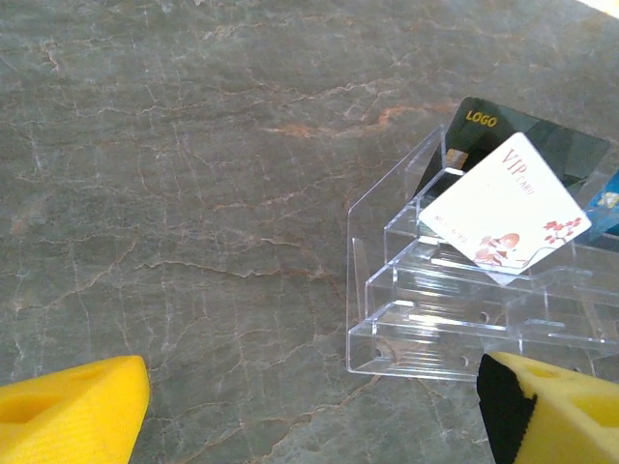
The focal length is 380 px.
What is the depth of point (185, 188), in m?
0.223
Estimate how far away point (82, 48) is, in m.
0.232
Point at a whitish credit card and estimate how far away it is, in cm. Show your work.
Location: (508, 215)
Endpoints: (462, 253), (556, 176)
Size in pixels = sqrt((556 - 462)^2 + (253 - 176)^2) = 122 px
True size: about 5.5 cm
Depth = focal length * true size / size in pixels = 380 * 5.5 / 122 = 17.1 cm
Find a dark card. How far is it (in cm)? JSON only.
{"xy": [566, 146], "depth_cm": 18.2}
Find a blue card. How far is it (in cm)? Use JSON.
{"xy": [604, 208], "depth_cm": 20.4}
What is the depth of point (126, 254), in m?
0.199
